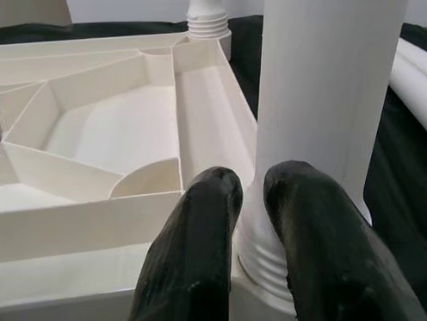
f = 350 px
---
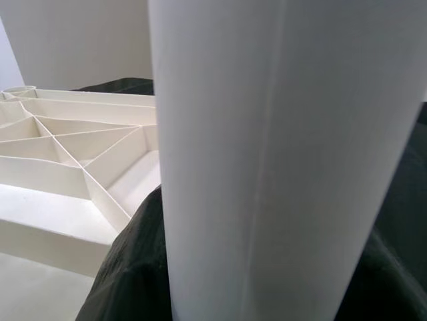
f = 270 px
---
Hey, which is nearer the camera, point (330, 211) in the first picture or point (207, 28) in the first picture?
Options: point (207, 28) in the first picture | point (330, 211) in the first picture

point (330, 211) in the first picture

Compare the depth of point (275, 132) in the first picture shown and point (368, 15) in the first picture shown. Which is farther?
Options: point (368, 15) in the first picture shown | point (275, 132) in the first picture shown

point (275, 132) in the first picture shown

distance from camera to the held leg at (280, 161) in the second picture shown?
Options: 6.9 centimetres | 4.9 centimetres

4.9 centimetres

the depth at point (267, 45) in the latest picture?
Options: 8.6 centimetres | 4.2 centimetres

4.2 centimetres

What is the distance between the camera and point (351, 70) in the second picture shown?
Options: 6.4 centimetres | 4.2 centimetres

4.2 centimetres

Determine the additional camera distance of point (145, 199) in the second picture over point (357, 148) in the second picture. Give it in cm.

2.6 centimetres

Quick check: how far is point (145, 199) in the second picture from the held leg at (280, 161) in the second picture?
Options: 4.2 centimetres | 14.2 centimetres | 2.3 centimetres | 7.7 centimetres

4.2 centimetres

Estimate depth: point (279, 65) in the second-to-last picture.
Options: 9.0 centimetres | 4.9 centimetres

9.0 centimetres

